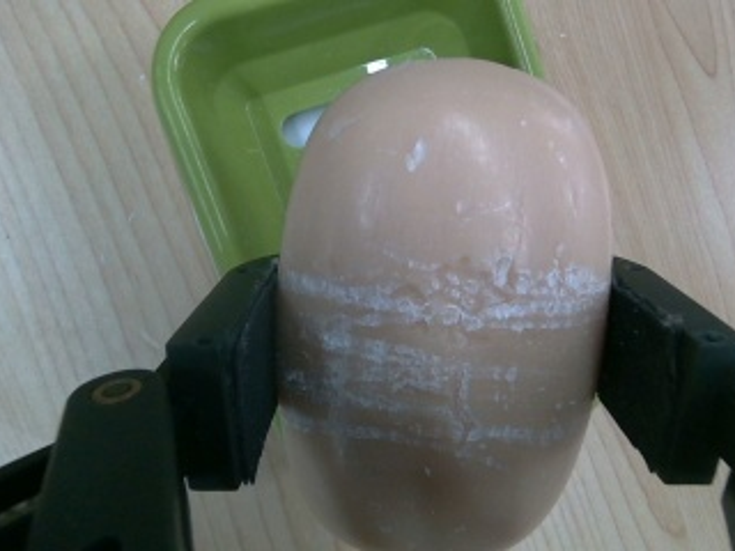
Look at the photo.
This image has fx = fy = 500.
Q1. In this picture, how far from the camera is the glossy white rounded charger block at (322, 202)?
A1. This photo doesn't show any glossy white rounded charger block.

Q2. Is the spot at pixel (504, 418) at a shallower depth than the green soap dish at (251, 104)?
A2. Yes

